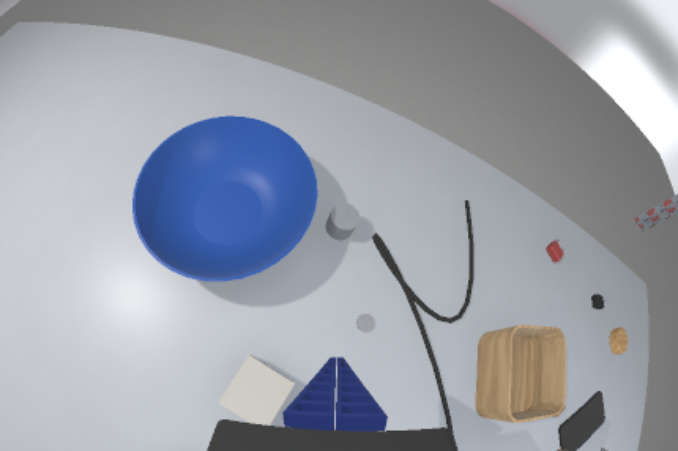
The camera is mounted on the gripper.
(1) offset fingertips→the cylinder at pixel column 342, row 221, gripper frame, all three axes
A. right by 2 mm, down by 24 mm, forward by 197 mm B. right by 2 mm, up by 24 mm, forward by 197 mm
Solution: B
(2) How much more forward travel do the fingers need to be level with the block at pixel column 256, row 391?
A. 126 mm B. 65 mm C. 472 mm D. 244 mm
Solution: B
(3) Looking at the image, is the bin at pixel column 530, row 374 situated on the gripper's left or right?
A. right B. left
Solution: A
(4) With depth held fixed, what translation aligns the gripper with the bowl at pixel column 224, row 199?
A. right by 135 mm, up by 50 mm B. left by 135 mm, up by 50 mm C. left by 135 mm, down by 50 mm D. right by 135 mm, down by 50 mm
Solution: B
(5) Would you say the block at pixel column 256, row 391 is left or right of the gripper?
A. right B. left
Solution: B
(6) Which way is the coin from the gripper, left or right?
A. right B. left
Solution: A
(7) Is the tool tip closer to the spot at pixel column 125, row 275 or the spot at pixel column 257, row 295?
A. the spot at pixel column 257, row 295 B. the spot at pixel column 125, row 275
Solution: A
